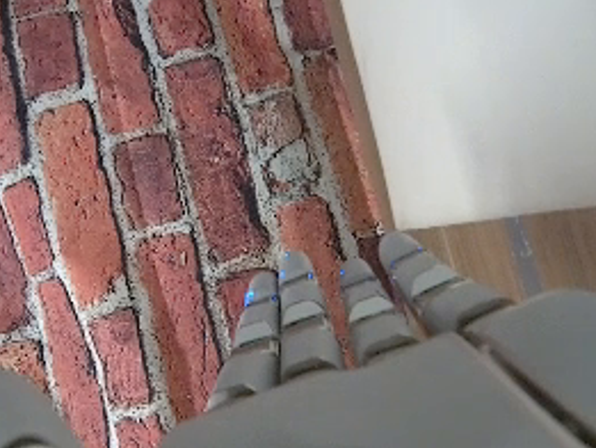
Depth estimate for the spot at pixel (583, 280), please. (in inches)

8.1

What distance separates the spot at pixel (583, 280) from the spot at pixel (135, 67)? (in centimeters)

43.8

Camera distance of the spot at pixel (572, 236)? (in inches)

8.1

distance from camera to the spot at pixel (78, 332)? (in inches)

18.3

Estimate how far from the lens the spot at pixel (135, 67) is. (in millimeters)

507

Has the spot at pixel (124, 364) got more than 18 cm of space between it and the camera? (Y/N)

Y

